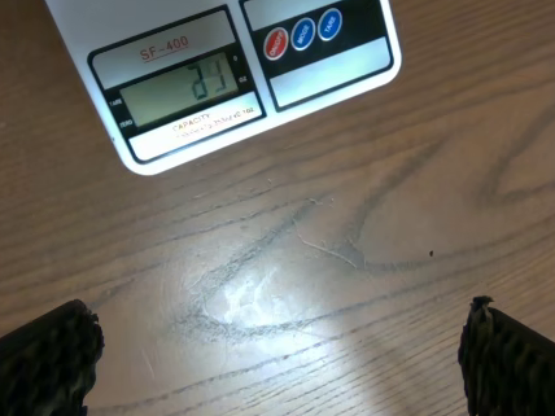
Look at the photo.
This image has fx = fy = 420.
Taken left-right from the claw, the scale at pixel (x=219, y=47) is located 3 cm left.
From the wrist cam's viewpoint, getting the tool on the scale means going up.
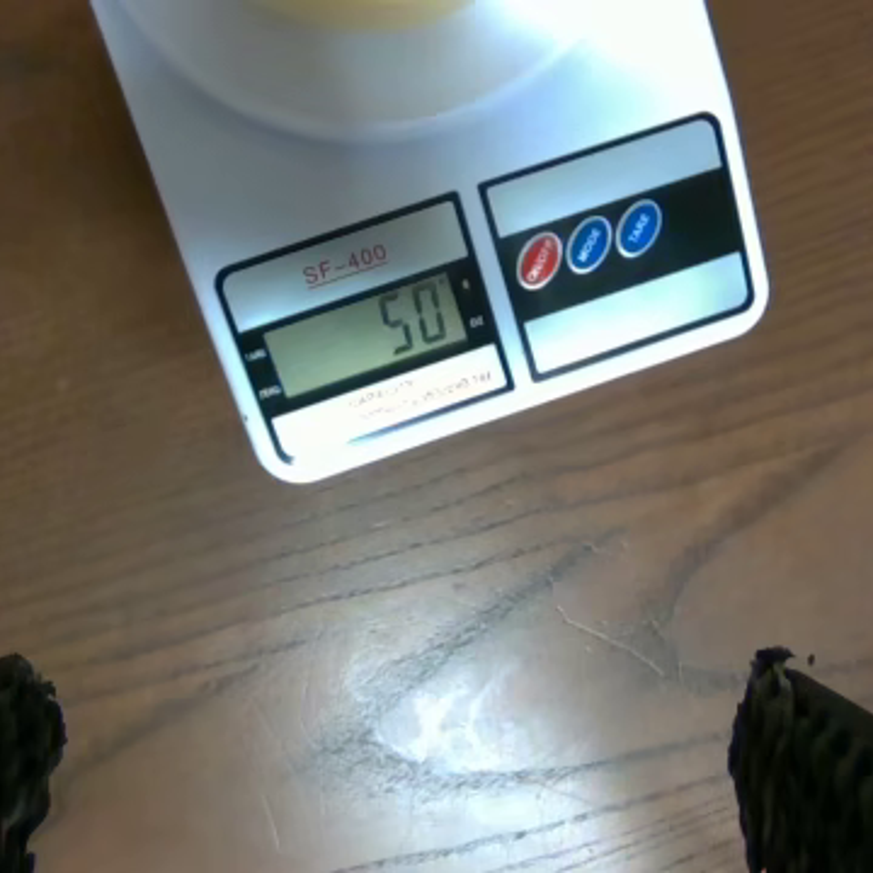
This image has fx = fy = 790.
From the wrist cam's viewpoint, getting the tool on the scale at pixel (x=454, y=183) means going up.
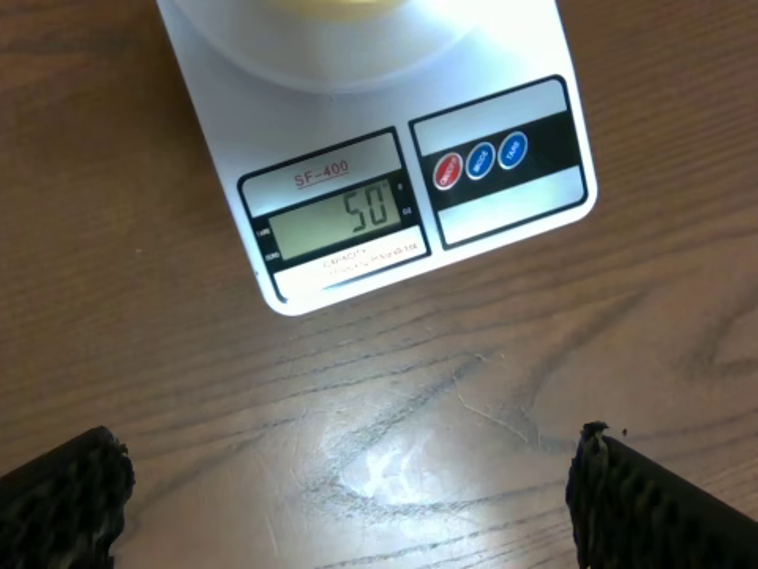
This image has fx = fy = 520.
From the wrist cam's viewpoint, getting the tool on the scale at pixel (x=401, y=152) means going up.
